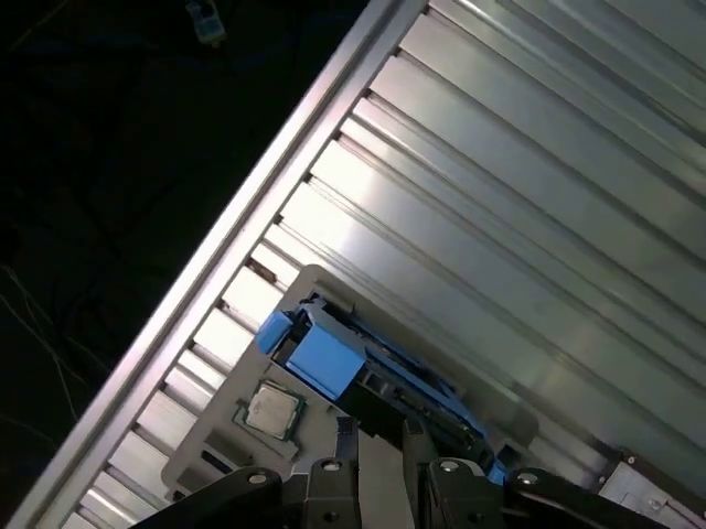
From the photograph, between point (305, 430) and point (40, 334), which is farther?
point (40, 334)

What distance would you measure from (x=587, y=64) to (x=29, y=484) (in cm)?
157.4

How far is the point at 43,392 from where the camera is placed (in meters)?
1.193

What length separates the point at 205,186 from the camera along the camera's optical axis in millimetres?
1141

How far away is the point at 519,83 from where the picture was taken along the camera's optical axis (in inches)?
13.08

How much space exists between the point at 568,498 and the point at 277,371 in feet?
0.810

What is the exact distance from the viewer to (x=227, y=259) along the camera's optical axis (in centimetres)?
33.9

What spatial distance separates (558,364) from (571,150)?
0.165 m

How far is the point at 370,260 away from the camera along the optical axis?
337 millimetres

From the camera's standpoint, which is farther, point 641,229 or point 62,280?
point 62,280

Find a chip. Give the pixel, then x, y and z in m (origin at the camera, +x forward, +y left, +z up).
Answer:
[270,410], at (0.318, 0.060, -0.102)

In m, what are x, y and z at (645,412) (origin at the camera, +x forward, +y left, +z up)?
(0.333, -0.226, -0.110)

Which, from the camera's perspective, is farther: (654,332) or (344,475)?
(654,332)

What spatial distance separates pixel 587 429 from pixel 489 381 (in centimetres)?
8.4

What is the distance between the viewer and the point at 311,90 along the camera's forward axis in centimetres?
33.3

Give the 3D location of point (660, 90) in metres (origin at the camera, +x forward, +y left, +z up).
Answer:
(0.330, -0.235, 0.137)

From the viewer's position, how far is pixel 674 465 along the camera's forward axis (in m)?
0.333

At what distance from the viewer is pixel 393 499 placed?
1.088 ft

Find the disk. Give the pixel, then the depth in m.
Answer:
(328,359), 0.177 m
